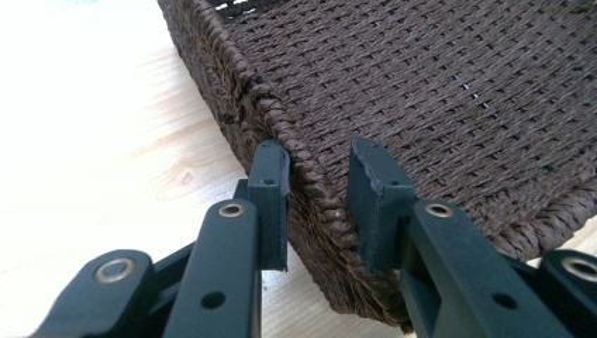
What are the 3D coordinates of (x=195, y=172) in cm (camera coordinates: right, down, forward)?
(-7.6, 0.2, 22.3)

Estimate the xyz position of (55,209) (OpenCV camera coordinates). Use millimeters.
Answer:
(-168, 28, 209)

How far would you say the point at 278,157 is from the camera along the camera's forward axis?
3.86 inches

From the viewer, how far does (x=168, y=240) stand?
0.203 metres

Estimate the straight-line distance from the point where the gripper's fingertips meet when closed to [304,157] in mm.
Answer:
3

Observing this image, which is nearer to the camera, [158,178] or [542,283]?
[542,283]

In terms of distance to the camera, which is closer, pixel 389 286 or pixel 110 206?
pixel 389 286

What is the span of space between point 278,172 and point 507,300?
0.194 ft

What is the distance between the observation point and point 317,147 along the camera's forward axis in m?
0.213

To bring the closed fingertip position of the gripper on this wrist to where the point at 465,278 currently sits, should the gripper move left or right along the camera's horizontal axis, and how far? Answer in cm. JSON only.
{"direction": "right", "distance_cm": 2.6}

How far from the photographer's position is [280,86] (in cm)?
23.5

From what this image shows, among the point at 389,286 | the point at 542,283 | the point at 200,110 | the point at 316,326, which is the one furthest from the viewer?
the point at 200,110

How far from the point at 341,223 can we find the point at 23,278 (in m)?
0.215

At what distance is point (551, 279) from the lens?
0.201ft

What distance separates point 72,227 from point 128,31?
17.9 centimetres

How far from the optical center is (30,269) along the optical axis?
0.193 m

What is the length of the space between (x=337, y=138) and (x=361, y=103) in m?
0.037

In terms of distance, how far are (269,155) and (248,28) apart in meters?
0.204

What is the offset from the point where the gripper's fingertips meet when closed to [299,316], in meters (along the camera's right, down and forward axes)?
(-0.004, 0.094, 0.079)

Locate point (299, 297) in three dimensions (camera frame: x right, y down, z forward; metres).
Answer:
(0.000, 0.080, 0.191)

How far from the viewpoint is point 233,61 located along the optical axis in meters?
0.135

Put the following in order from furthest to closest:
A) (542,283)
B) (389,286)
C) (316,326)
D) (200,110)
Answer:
(200,110) > (316,326) > (389,286) > (542,283)

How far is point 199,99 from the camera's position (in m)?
0.249

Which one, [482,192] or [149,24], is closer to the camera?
[482,192]

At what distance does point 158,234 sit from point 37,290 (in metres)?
0.077

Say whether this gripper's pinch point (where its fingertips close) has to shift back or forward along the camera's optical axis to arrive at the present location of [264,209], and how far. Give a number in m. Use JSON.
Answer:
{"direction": "back", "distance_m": 0.025}

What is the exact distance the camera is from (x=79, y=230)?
20.4cm
